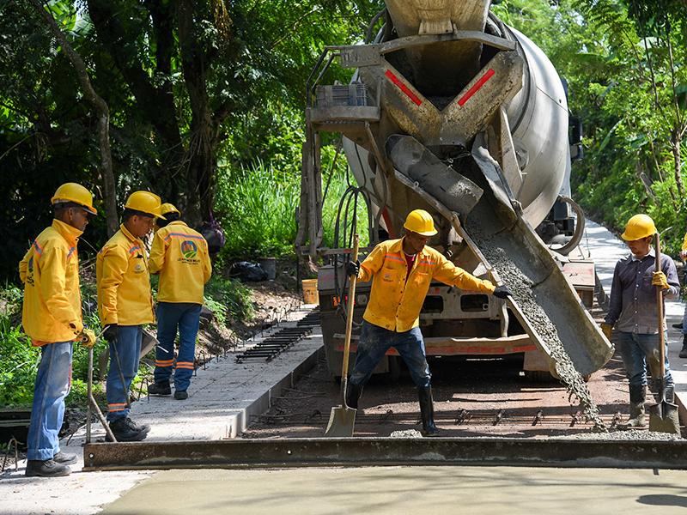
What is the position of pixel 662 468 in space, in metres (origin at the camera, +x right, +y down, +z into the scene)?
(1.92, 1.27, 6.07)

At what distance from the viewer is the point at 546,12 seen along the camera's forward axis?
128 ft

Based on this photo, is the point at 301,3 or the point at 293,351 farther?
the point at 301,3

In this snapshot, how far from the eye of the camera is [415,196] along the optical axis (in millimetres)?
8734

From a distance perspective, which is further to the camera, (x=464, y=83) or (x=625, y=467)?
(x=464, y=83)

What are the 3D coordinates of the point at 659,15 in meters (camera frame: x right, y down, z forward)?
(4.25, -3.27, 13.61)

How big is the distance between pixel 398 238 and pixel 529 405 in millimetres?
1917

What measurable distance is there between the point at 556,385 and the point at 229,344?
457 cm

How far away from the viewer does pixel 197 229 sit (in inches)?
581

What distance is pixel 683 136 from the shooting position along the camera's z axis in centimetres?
2312

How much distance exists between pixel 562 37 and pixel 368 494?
28.6 meters

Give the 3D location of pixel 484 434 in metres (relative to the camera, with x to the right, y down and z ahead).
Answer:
(1.07, 1.35, 7.68)

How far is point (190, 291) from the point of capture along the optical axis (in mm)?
8828

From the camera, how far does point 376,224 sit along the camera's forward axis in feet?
31.0

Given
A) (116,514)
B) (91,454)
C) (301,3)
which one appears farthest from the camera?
(301,3)

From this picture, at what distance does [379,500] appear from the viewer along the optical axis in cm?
538

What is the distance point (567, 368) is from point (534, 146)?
2.32 m

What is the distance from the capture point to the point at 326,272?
973 cm

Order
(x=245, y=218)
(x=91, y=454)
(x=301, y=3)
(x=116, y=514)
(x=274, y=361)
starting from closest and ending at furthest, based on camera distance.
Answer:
(x=116, y=514) → (x=91, y=454) → (x=274, y=361) → (x=301, y=3) → (x=245, y=218)

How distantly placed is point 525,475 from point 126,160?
9651mm

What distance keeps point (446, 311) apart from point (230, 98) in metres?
6.26

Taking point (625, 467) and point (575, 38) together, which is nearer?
point (625, 467)

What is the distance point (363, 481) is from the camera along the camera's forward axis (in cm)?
588
